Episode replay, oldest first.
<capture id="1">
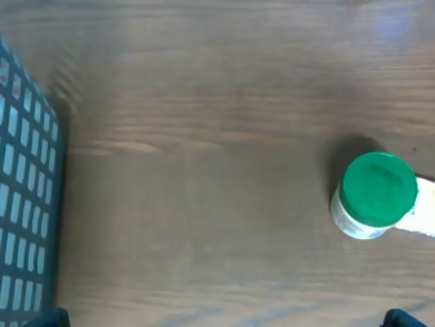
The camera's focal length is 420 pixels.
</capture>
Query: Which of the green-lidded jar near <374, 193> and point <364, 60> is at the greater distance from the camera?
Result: Point <364, 60>
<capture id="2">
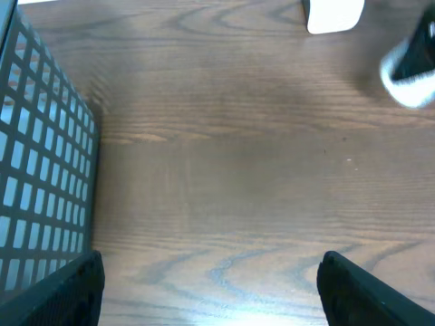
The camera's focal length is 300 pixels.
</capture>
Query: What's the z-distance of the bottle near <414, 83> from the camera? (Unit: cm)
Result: 33.1cm
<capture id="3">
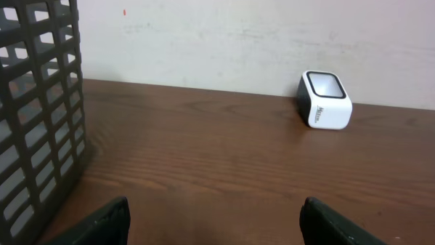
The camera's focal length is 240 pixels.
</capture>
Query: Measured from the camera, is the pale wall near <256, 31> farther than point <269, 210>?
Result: Yes
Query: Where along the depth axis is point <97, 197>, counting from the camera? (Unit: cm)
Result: 28.7cm
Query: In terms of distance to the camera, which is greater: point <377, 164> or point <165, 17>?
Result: Point <165, 17>
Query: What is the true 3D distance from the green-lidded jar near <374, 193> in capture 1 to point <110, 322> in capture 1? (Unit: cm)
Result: 29.6cm
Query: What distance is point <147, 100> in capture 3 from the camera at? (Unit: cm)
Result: 52.1cm
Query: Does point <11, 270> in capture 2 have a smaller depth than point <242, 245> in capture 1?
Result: Yes
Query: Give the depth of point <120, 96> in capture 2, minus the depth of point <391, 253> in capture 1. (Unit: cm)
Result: 9.6cm
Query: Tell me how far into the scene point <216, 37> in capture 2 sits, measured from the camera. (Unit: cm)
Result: 55.3cm
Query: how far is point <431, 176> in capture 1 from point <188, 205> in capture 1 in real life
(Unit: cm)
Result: 26.9cm
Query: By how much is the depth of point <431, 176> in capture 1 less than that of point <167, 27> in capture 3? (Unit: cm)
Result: 7.5cm
